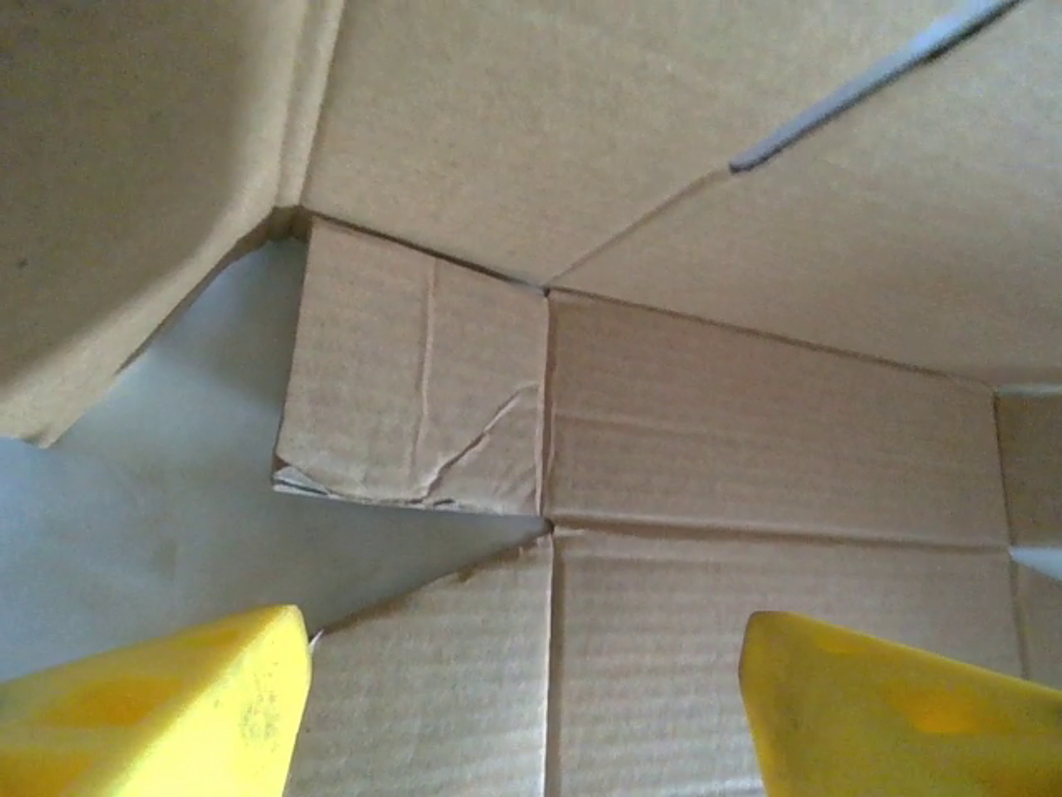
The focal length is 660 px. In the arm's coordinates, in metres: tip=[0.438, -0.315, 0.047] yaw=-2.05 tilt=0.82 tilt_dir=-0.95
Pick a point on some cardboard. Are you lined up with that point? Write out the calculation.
Cardboard: at (415, 402)
Where the gripper would land if lowered straight down: (464, 629)
Error right in the picture ≈ -0.011 m
Error up in the picture ≈ 0.041 m
Picture right, in the arm's axes = (cos(yaw), sin(yaw)) = (cos(-2.05), sin(-2.05)) = (-0.461, -0.887)
Picture up, in the arm's axes = (-sin(yaw), cos(yaw)) = (0.887, -0.461)
Move = error right · picture right + error up · picture up = -0.011 · (-0.461, -0.887) + 0.041 · (0.887, -0.461) = (0.041, -0.009) m
New position = tip + move = (0.438, -0.315) + (0.041, -0.009) = (0.479, -0.324) m
Length of the move = √(0.041² + (-0.009)²) = 0.042 m
Lined up (within 0.02 m)? 0.042 ≥ 0.02, so no
